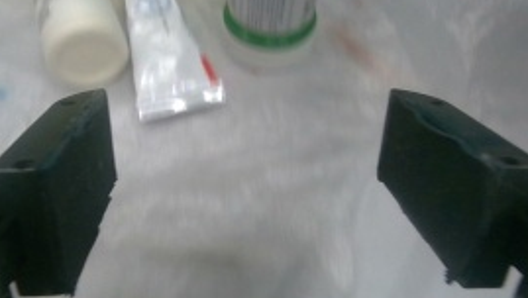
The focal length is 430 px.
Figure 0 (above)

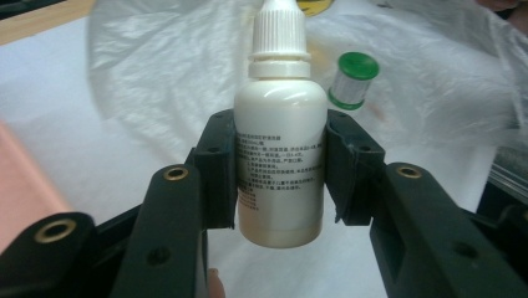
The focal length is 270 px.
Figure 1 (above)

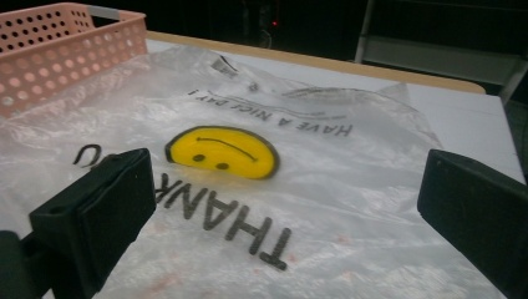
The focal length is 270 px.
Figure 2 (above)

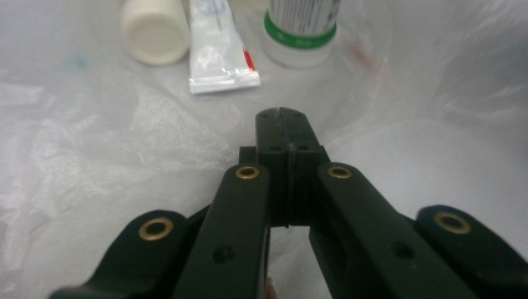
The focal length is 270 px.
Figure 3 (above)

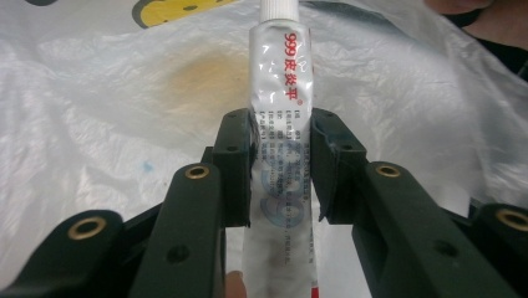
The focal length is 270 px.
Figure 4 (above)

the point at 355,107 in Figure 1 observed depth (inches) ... 10.9
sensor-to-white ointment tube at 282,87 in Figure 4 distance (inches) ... 4.0
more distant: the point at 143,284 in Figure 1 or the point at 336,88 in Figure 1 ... point at 336,88 in Figure 1
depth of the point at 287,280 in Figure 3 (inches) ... 3.7
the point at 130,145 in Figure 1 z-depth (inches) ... 9.4
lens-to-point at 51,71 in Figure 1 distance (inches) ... 11.4
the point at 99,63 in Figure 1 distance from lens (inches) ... 11.9
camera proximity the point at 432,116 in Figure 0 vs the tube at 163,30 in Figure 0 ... point at 432,116 in Figure 0
